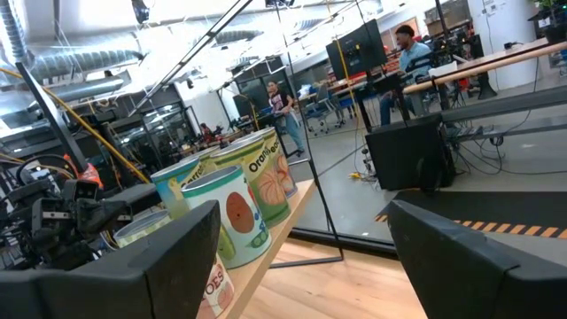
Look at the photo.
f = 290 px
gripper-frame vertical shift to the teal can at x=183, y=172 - Down 8.5 cm.
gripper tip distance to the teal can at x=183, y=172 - 28.7 cm.
